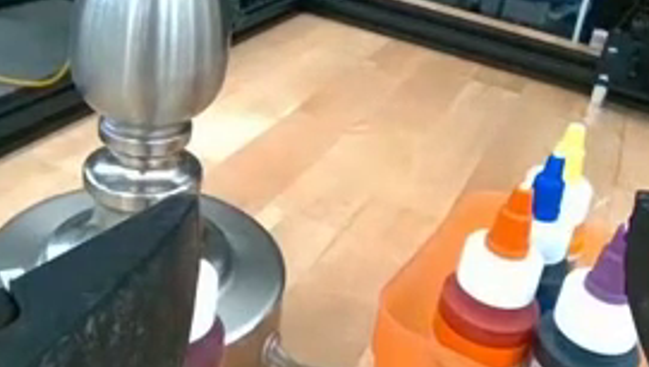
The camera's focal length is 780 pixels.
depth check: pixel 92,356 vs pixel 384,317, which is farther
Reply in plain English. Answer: I think pixel 384,317.
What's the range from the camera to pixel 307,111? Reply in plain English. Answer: Roughly 60.0 cm from the viewpoint.
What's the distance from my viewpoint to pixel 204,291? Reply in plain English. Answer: About 23.1 cm from the camera.
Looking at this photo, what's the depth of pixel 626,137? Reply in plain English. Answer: 66.4 cm from the camera.
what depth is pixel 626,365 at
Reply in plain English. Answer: About 26.5 cm from the camera.
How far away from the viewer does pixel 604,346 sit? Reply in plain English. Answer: I'd say 26.1 cm.
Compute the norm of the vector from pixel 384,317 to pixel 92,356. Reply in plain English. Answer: The distance is about 22.3 cm.
